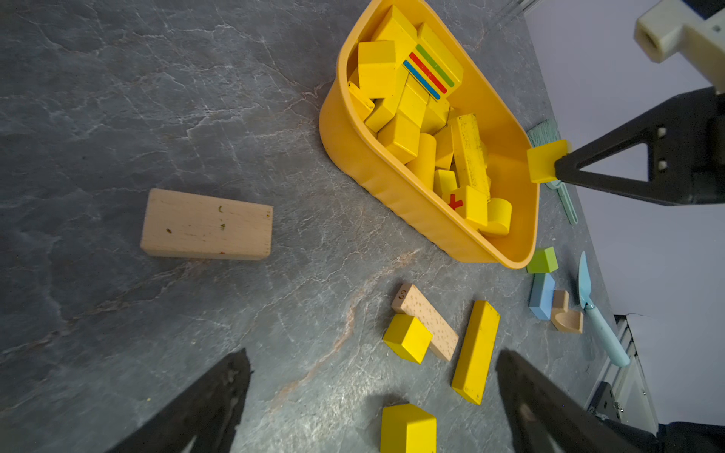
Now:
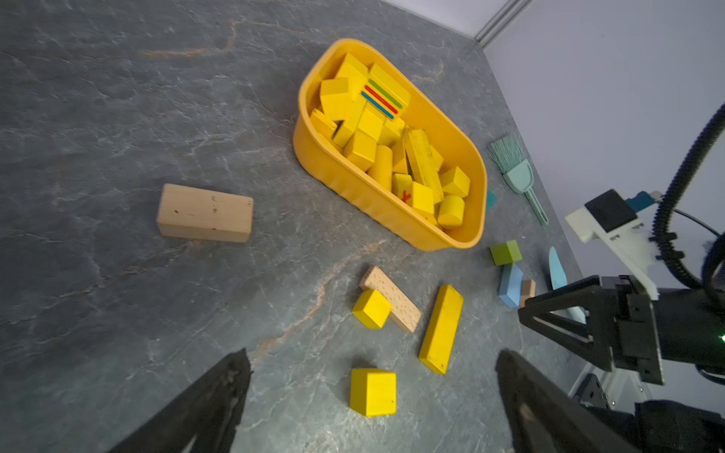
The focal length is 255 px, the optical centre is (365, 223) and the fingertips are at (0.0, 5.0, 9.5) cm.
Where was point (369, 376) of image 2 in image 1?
[410, 425]
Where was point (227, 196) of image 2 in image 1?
[238, 204]
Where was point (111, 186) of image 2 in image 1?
[73, 185]
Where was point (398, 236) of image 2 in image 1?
[434, 244]
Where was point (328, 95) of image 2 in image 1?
[369, 64]
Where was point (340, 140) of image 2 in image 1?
[374, 123]
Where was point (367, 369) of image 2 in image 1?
[400, 407]
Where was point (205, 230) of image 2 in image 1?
[209, 254]
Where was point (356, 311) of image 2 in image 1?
[392, 342]
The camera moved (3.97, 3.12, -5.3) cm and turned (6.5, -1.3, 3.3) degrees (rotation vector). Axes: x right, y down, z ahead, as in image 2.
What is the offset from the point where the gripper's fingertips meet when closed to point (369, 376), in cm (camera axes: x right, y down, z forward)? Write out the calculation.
In image 1: (410, 425)
Lens distortion: small
Corrected for the turn = (410, 425) rotated by (-6.5, 1.3, -3.3) degrees = (435, 475)
Parallax in y = 475 − 376 = 99 px
Pixels from centre = 475 − 223 = 252 px
Depth = (focal length × move down − pixels from centre × move ahead) ÷ parallax = (255 × 3.12 − 252 × (-5.3)) ÷ 99 = (795.6 − (-1335.6)) ÷ 99 = 2131.2 ÷ 99 = 21.5 cm
Right of the camera ≈ 0.3 cm
Down from the camera ≈ 12.1 cm
Offset = (right, down, depth) − fingertips = (0.3, 12.1, 21.5) − (0.0, 5.0, 9.5) = (0.3, 7.1, 12.0) cm
Is that point where the fingertips would close? no
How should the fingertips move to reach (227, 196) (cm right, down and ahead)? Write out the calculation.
In image 1: (238, 204)
Lens distortion: small
Corrected for the turn = (238, 204) rotated by (-6.5, 1.3, -3.3) degrees = (245, 240)
Parallax in y = 240 − 196 = 44 px
Pixels from centre = 240 − 223 = 17 px
Depth = (focal length × move down − pixels from centre × move ahead) ÷ parallax = (255 × 3.12 − 17 × (-5.3)) ÷ 44 = (795.6 − (-90.1)) ÷ 44 = 885.7 ÷ 44 = 20.1 cm
Right of the camera = (x − centre x) × depth ÷ focal length = (227 − 365) × 20.1 ÷ 255 = -10.9 cm
Down from the camera = (y − centre y) × depth ÷ focal length = (196 − 223) × 20.1 ÷ 255 = -2.1 cm
Offset = (right, down, depth) − fingertips = (-10.9, -2.1, 20.1) − (0.0, 5.0, 9.5) = (-10.9, -7.1, 10.6) cm
Is that point where the fingertips would close? no
